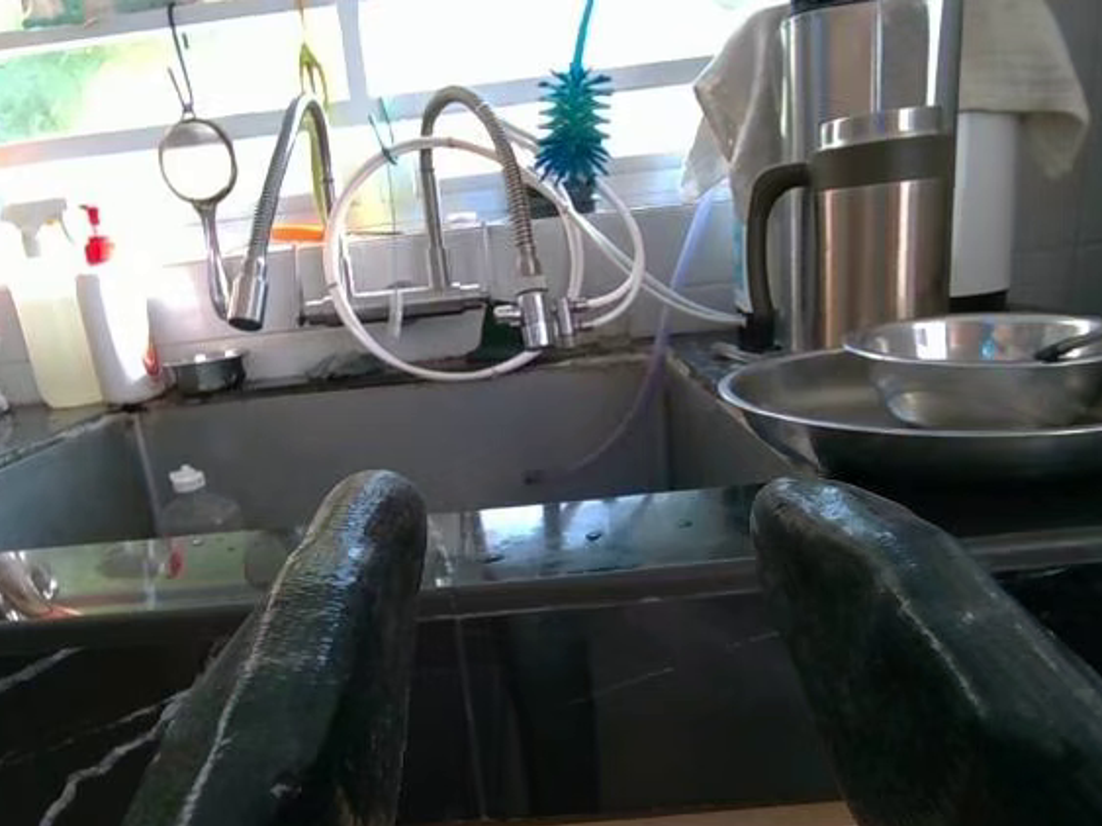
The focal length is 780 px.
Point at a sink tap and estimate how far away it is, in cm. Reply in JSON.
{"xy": [245, 308], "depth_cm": 54.1}
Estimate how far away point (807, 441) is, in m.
0.331
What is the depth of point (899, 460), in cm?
30.7
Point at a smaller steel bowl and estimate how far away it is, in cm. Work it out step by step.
Pixel: (206, 372)
Edges: (172, 377), (244, 369)
Size in pixels = √((244 − 172)² + (377 − 369)²) = 72 px
Real size ≈ 7.1 cm
Depth = focal length × real size / size in pixels = 780 × 7.1 / 72 = 76.9 cm
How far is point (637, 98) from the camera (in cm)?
77.6
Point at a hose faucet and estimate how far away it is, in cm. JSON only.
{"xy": [547, 331], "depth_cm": 57.3}
